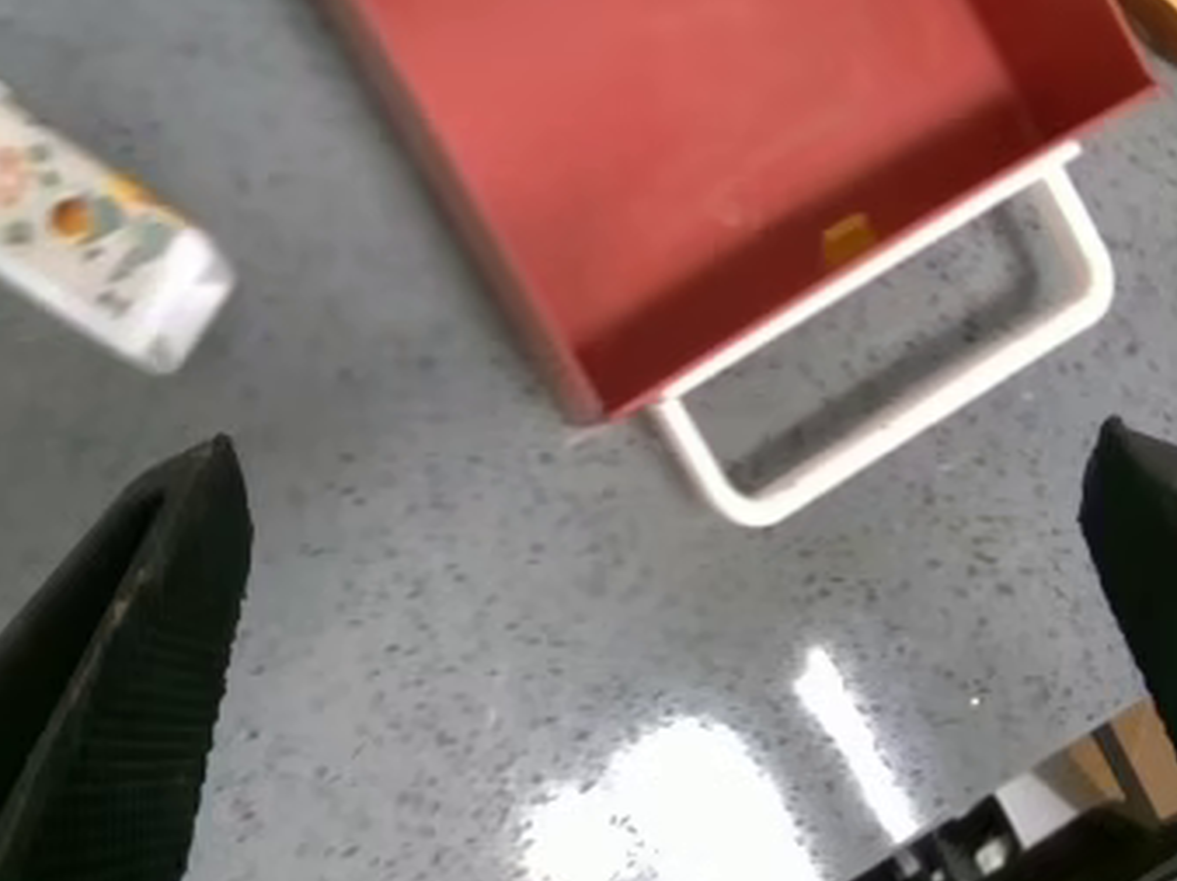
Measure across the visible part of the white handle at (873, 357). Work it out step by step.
Real size ≈ 15.1 cm
Opposite edges: (691, 473), (1092, 220)
Size in pixels = √((1092 − 691)² + (473 − 220)²) = 474 px
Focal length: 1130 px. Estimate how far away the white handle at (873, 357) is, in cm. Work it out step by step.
Distance from the camera = focal length × real size ÷ size in pixels = 1130 × 15.1 ÷ 474 = 36.0 cm
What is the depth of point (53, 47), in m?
0.344
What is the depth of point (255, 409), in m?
0.350
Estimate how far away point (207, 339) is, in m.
0.349
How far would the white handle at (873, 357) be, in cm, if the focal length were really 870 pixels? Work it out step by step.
Distance from the camera = focal length × real size ÷ size in pixels = 870 × 15.1 ÷ 474 = 27.7 cm
